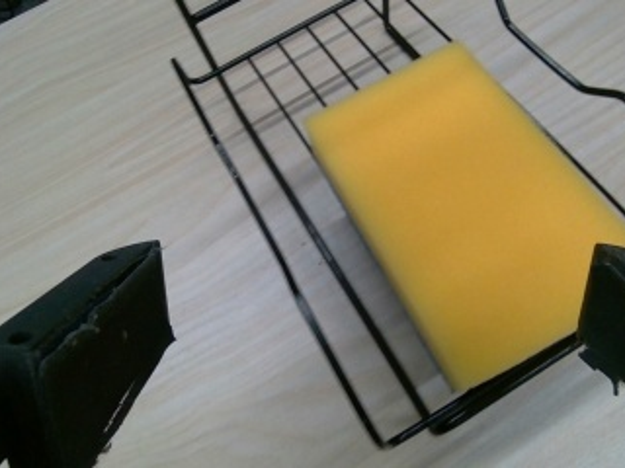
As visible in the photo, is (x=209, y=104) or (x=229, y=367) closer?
(x=229, y=367)

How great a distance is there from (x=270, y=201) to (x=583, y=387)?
168 mm

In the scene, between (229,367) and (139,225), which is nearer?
(229,367)

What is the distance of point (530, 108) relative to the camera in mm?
221

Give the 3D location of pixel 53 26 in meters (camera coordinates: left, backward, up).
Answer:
(0.191, -0.320, 0.154)

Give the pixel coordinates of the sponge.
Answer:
(465, 205)

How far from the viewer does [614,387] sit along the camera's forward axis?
16.4 centimetres

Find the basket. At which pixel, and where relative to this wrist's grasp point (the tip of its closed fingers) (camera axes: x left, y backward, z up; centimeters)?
(252,155), offset (4.9, -13.0, 5.1)

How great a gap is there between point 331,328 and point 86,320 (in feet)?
0.459

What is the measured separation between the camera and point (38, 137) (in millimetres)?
277

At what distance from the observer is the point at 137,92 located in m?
0.277

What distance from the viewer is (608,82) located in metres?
0.219

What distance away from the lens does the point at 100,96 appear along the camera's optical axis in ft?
0.926

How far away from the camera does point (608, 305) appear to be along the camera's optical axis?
7.8 cm

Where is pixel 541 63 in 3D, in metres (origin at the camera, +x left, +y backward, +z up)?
(-0.130, -0.231, 0.096)

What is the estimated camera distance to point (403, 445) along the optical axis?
17.4cm

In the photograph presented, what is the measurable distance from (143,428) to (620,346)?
19.2 cm

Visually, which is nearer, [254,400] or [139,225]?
[254,400]

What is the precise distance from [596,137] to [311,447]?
20.4 centimetres
